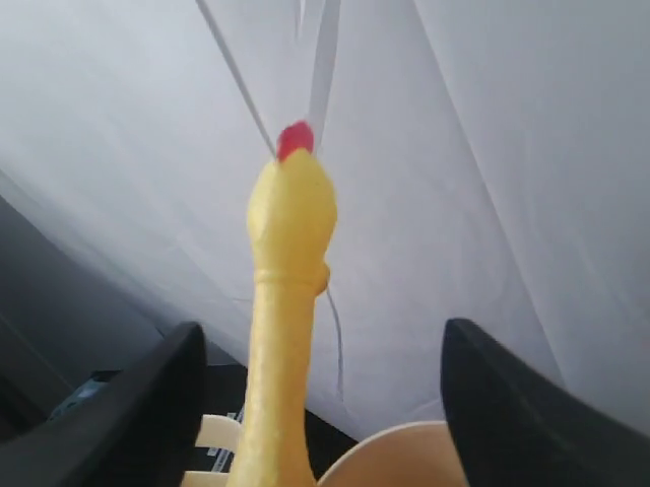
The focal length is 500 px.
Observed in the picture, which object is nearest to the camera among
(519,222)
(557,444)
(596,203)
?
(557,444)

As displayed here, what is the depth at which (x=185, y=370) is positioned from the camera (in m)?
0.10

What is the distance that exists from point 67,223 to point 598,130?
1.857 feet

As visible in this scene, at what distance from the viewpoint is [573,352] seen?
0.42 metres

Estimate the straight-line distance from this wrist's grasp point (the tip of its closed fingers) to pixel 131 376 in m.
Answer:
0.04

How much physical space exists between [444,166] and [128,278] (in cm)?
43.9

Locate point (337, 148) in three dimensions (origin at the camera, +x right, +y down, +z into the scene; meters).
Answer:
(0.011, -0.057, 0.389)

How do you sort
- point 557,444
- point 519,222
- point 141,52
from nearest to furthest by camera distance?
point 557,444 < point 519,222 < point 141,52

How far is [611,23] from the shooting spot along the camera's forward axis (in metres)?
0.27

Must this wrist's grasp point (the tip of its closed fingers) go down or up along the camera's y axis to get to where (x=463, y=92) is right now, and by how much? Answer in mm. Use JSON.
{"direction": "up", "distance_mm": 116}

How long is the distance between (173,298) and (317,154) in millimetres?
317

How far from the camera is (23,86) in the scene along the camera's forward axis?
0.48m

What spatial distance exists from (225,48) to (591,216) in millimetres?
284

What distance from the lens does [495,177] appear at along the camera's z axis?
0.35 m

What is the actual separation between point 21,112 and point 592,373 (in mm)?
585

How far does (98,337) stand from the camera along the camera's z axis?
0.91 meters

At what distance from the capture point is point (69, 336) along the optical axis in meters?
0.91

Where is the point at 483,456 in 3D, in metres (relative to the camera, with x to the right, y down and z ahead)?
(0.030, 0.044, 0.095)

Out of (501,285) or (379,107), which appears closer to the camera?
(379,107)

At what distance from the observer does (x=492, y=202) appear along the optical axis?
36.4cm

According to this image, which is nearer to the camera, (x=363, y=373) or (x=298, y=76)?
(x=298, y=76)

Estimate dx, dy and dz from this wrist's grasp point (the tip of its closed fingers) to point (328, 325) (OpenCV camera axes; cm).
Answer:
(0.6, 7.6, 40.3)

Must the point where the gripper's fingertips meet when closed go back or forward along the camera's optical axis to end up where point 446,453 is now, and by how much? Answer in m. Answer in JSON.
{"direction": "forward", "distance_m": 0.121}

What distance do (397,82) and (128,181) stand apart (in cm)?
30.7

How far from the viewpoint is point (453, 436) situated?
0.11m

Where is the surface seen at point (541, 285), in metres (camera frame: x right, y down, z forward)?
(0.169, 0.049, 0.390)
